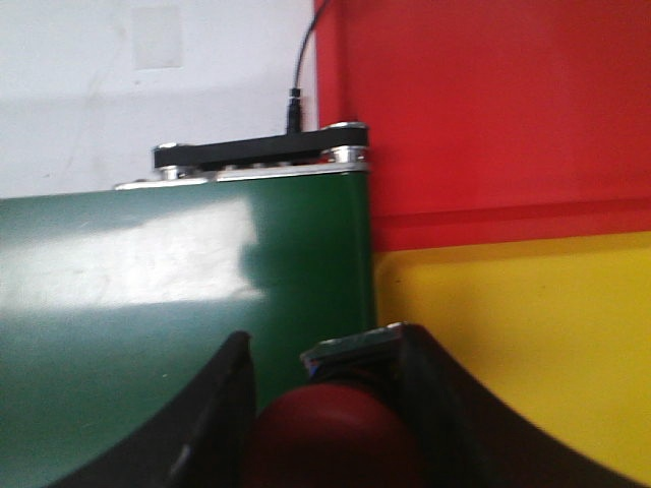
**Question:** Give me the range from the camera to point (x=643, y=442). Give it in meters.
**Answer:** The camera is 0.331 meters from point (x=643, y=442).

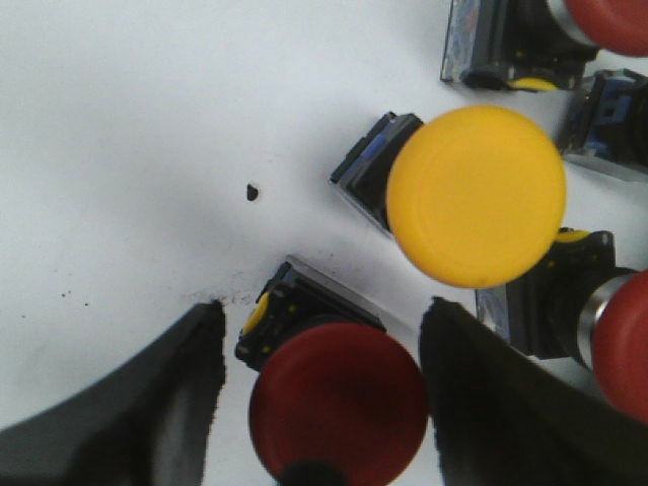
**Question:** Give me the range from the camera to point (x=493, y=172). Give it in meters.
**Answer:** The camera is 0.101 meters from point (x=493, y=172).

